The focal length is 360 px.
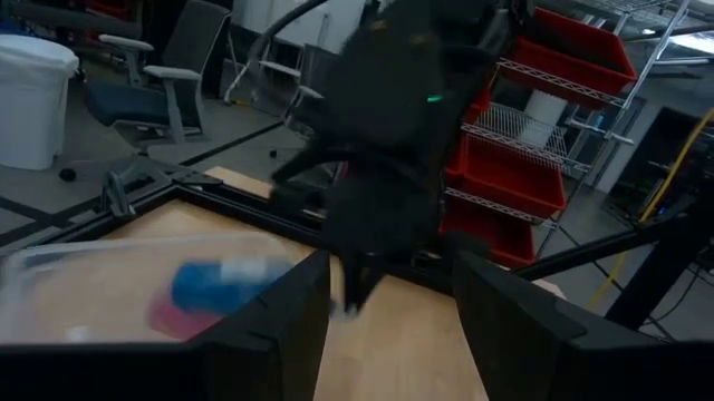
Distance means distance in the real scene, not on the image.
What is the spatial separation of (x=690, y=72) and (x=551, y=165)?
3.393 m

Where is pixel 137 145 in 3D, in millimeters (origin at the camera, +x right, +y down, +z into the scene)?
(-1098, -287, 1777)

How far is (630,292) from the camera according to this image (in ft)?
1.732

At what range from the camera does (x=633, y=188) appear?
4.287m

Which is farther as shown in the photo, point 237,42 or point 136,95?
point 237,42

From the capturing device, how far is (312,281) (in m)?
0.082

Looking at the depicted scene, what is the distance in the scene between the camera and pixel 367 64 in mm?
207

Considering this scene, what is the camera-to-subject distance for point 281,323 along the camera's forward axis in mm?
63

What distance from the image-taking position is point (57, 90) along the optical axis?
6.045 feet

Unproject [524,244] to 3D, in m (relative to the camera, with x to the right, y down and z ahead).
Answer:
(0.891, 0.223, 1.939)

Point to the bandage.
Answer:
(218,283)

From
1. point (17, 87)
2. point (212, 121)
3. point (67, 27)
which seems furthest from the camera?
point (212, 121)

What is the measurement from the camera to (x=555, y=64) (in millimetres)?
1612

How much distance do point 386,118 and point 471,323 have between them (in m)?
0.138

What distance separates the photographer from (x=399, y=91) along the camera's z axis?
202 millimetres

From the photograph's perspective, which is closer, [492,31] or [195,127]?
[492,31]

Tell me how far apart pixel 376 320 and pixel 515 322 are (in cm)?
40.7

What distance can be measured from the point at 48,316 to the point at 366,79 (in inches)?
13.86
